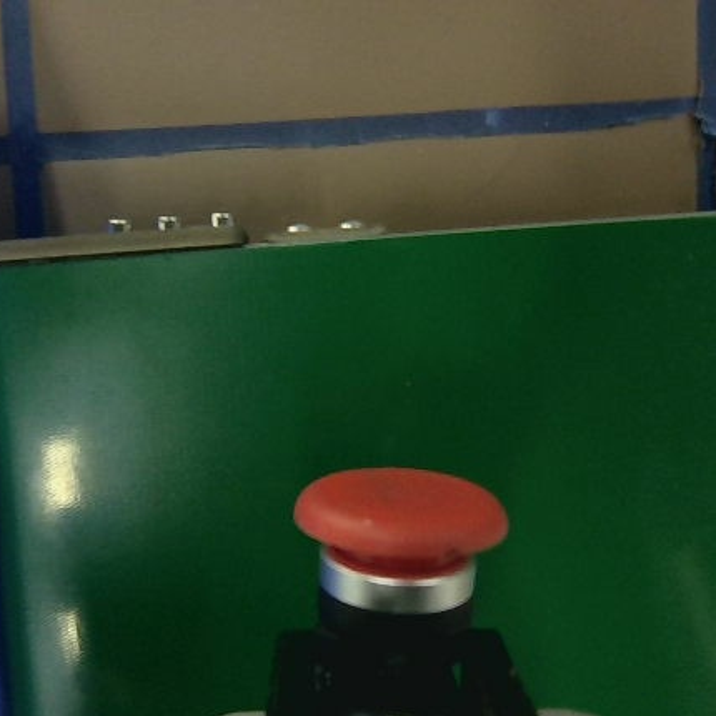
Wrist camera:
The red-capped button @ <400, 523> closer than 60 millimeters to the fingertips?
Yes
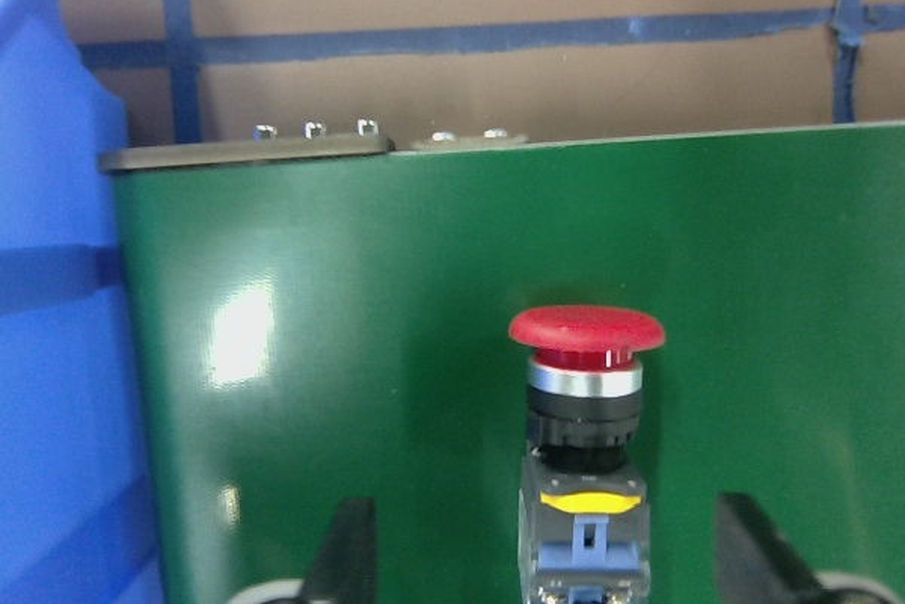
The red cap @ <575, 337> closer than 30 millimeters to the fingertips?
No
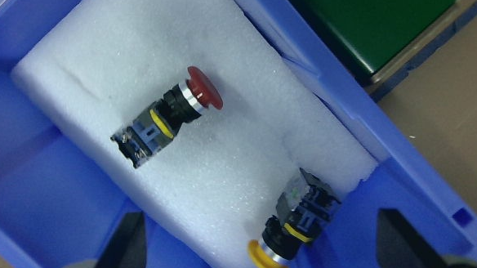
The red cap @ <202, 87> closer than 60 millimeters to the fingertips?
No
